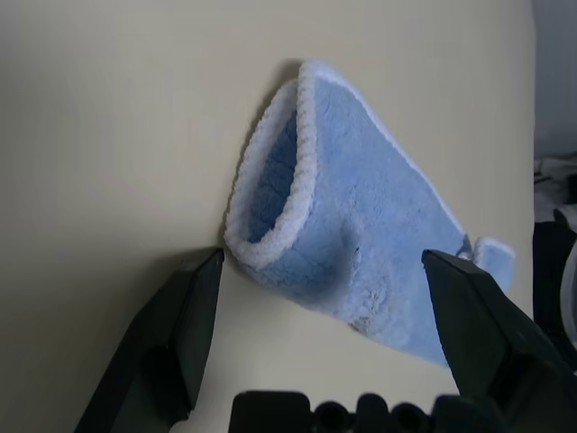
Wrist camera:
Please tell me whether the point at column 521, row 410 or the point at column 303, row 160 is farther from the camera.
The point at column 303, row 160 sits farther back.
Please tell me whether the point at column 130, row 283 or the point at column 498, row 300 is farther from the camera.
The point at column 130, row 283 sits farther back.
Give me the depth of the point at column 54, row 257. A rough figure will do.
10cm.
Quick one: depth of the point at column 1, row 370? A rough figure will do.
About 9cm.
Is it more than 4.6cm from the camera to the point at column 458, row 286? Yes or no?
yes
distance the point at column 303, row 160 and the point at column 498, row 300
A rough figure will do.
Roughly 8cm in a straight line.
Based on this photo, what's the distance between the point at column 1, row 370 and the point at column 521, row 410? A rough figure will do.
Around 13cm.
